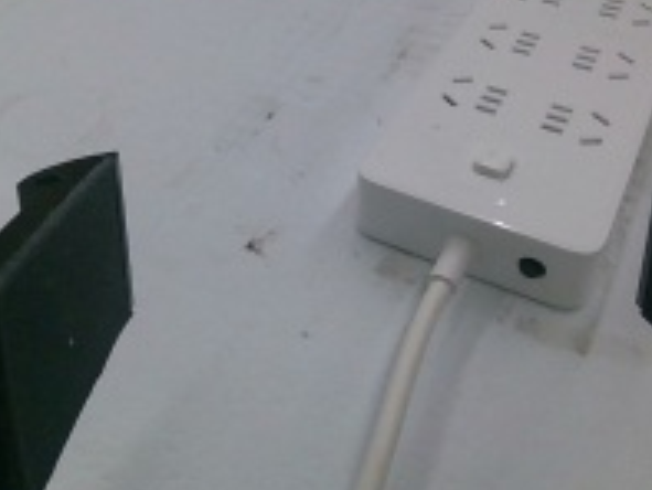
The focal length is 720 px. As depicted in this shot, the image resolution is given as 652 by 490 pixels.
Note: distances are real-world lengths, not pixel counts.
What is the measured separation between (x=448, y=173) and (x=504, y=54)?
0.079 m

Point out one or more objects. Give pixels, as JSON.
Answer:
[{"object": "white cord", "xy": [388, 415]}]

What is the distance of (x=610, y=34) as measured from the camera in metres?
0.297

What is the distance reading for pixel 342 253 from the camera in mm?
259

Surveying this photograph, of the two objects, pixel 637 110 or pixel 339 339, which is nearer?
pixel 339 339

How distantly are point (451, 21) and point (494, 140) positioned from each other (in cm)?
14.0

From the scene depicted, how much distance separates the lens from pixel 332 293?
0.247 m

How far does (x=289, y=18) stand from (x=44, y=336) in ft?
1.069

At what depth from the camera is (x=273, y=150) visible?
30.0cm

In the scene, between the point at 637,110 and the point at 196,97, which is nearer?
the point at 637,110

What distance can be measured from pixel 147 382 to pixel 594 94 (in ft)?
0.629

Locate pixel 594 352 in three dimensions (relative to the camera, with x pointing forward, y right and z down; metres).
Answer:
(0.227, 0.083, 0.033)

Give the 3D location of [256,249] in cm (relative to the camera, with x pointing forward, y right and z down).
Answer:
(26.2, -2.5, 0.1)

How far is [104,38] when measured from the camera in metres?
0.366

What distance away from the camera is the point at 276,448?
0.682 feet

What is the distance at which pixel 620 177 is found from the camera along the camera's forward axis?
0.239 meters

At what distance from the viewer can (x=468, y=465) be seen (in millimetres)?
203

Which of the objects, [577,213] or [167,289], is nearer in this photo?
[577,213]
